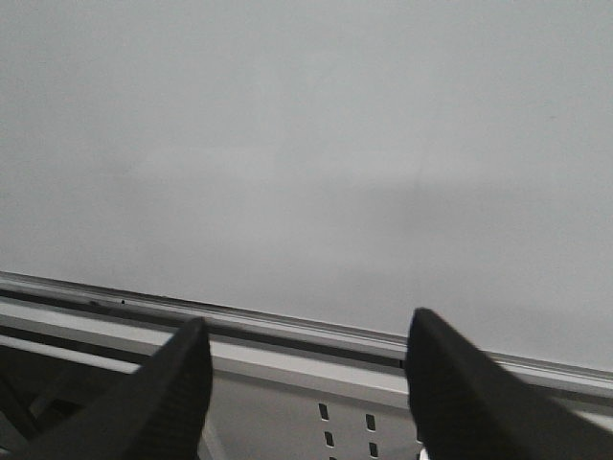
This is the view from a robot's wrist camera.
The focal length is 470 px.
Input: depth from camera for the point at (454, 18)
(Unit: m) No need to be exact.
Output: 0.19
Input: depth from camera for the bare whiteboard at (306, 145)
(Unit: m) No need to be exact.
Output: 0.24
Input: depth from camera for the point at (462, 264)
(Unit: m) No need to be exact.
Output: 0.25
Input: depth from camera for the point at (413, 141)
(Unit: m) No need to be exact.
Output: 0.22
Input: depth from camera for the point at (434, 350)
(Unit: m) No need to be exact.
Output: 0.10
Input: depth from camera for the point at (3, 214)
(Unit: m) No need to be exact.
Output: 0.36
